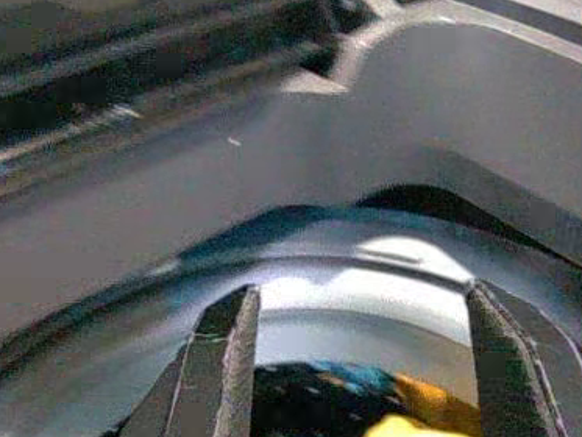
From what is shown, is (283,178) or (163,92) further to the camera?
(283,178)

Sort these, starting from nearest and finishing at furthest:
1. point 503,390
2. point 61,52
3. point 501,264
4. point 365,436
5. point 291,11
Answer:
point 503,390 → point 61,52 → point 291,11 → point 501,264 → point 365,436

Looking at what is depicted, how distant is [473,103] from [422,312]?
0.129 m

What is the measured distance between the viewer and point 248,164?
29.8cm

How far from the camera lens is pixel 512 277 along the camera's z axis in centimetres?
33.3

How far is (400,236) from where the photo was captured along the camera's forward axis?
36.4cm

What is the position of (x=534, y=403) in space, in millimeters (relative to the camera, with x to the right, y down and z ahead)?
(29, 22, 77)

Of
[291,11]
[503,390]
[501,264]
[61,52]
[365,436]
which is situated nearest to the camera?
[503,390]

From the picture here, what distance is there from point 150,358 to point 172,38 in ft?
0.627

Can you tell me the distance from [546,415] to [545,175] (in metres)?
0.225

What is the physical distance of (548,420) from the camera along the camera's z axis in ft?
0.243

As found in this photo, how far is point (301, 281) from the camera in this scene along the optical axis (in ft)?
1.240

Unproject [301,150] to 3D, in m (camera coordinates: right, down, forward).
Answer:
(0.005, -0.032, 0.305)

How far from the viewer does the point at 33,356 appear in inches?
13.10

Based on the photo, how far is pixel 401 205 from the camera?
368 millimetres

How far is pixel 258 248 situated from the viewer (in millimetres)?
368

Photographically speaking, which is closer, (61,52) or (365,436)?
(61,52)

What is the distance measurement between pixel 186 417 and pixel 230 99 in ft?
0.707

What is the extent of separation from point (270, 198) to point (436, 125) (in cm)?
8.8

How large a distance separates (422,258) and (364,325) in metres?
0.058

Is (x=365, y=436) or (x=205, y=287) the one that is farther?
(x=365, y=436)

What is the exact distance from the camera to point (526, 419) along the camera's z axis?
0.261ft

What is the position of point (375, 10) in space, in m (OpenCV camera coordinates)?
(0.040, -0.098, 0.301)
